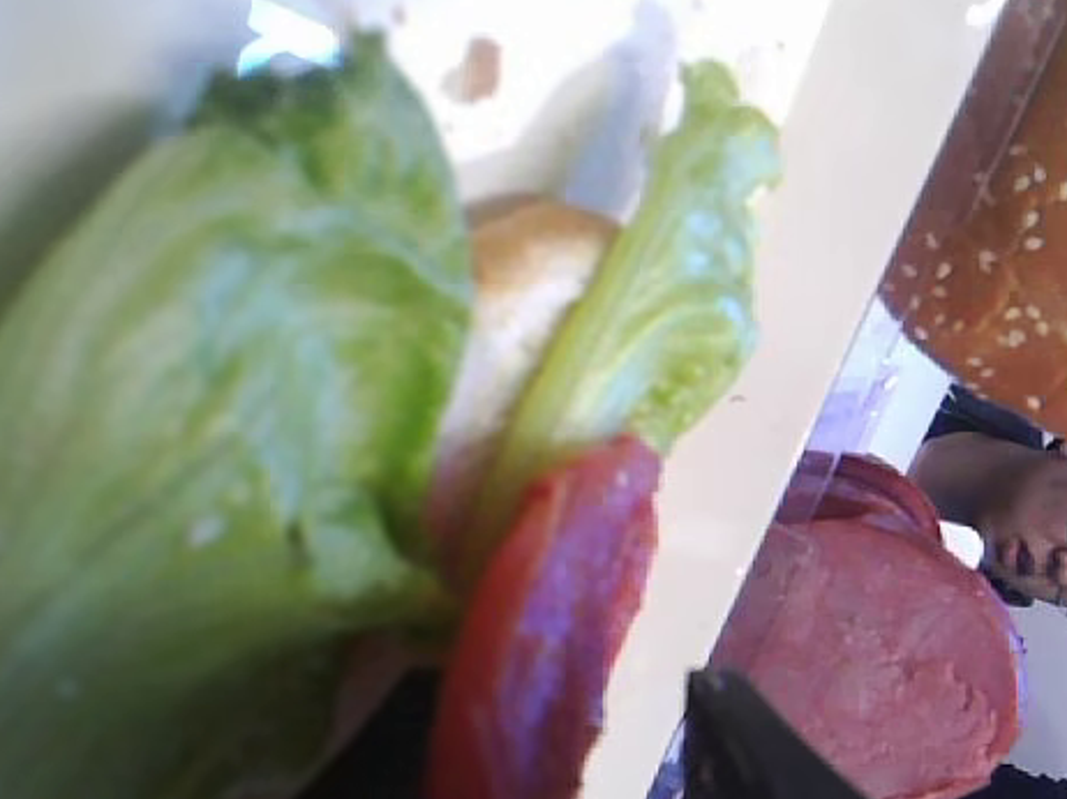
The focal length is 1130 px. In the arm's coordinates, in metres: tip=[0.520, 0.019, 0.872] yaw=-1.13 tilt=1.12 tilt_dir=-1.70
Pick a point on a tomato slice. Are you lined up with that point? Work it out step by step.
Tomato slice: at (523, 777)
Where the gripper would land if lowered straight down: (349, 631)
Error right in the picture ~ -0.013 m, ignoring height (the point only appears right of the landing spot because of the viewpoint)
Error up in the picture ~ 0.018 m, ignoring height (the point only appears below the landing spot because of the viewpoint)
Picture right, in the arm's axes = (cos(yaw), sin(yaw)) = (cos(-1.13), sin(-1.13)) = (0.427, -0.904)
Picture up, in the arm's axes = (-sin(yaw), cos(yaw)) = (0.904, 0.427)
Move = error right * picture right + error up * picture up = -0.013 * (0.427, -0.904) + 0.018 * (0.904, 0.427) = (0.011, 0.019) m
Goal = tip + move = (0.520, 0.019) + (0.011, 0.019) = (0.531, 0.038) m
Distance to move = sqrt(0.011**2 + 0.019**2) = 0.022 m
Lined up (within 0.02 m)? 0.022 >= 0.02, so no
